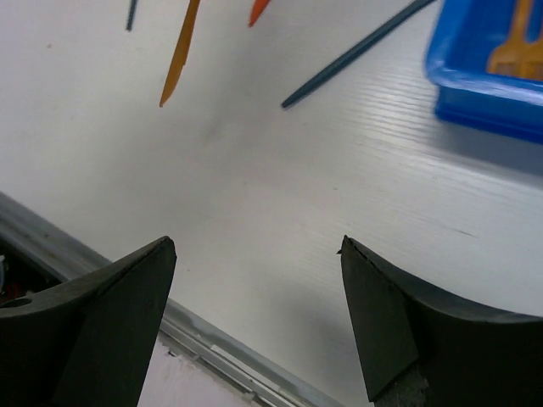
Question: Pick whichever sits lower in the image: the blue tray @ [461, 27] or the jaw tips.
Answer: The jaw tips

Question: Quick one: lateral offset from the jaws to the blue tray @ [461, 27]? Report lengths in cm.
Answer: Right 9.3 cm

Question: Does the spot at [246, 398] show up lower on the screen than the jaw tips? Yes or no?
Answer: Yes

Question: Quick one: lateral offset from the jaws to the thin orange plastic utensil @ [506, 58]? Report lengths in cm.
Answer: Right 14.9 cm

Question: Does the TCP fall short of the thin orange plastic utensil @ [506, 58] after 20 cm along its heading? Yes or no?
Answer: No

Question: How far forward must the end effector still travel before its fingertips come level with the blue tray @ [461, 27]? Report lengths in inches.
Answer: 3.1 in

